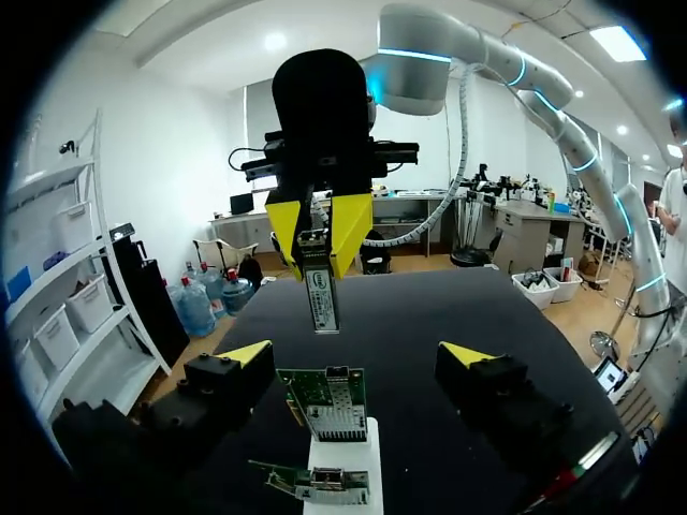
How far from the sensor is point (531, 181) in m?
2.059

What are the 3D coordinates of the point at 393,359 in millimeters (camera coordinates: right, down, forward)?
(63, 156, 335)

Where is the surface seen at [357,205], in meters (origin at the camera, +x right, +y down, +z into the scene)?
(0.002, -0.034, 0.133)

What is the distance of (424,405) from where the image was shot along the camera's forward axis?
0.813 ft

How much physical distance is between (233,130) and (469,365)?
3.529 meters

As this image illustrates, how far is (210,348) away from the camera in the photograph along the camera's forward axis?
1.337 meters

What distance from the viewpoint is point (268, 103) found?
232.2cm

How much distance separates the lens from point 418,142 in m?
2.472

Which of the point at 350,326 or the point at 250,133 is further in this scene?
the point at 250,133

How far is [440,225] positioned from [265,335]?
279.9cm

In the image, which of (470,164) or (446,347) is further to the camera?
(470,164)

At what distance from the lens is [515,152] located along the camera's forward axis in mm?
2247

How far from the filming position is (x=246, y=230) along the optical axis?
9.903ft

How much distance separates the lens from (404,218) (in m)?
2.688

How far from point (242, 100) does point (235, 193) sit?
1.410m

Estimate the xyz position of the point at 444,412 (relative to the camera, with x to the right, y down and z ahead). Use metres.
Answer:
(0.118, 0.196, 0.230)

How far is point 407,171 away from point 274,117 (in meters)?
1.903

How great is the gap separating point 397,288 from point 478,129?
2.911m

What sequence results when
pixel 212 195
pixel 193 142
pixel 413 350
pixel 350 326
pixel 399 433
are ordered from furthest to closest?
1. pixel 212 195
2. pixel 193 142
3. pixel 350 326
4. pixel 413 350
5. pixel 399 433

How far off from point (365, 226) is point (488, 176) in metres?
3.114

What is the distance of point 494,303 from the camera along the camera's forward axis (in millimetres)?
434

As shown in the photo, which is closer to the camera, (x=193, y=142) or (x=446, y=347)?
(x=446, y=347)

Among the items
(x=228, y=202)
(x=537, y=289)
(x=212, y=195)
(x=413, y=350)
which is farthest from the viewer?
(x=228, y=202)
